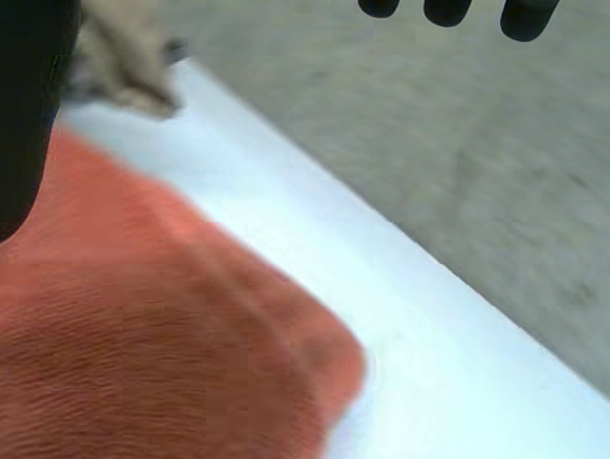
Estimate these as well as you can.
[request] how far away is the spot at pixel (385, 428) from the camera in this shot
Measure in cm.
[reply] 29.6 cm
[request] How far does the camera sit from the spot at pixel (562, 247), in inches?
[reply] 22.7 in
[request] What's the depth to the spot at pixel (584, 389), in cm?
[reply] 54.7 cm
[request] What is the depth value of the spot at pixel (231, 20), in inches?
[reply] 30.8 in
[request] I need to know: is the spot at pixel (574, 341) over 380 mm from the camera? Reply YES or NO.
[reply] YES
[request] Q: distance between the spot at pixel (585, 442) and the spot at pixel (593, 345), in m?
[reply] 0.165 m
